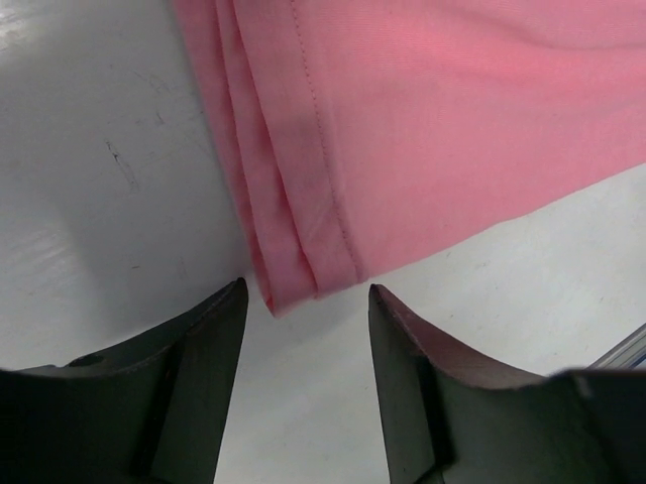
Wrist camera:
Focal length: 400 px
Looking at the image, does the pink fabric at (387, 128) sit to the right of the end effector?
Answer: yes
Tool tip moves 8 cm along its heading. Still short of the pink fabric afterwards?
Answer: no
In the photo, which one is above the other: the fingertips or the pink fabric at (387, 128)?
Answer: the pink fabric at (387, 128)
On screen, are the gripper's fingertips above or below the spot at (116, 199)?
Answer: below
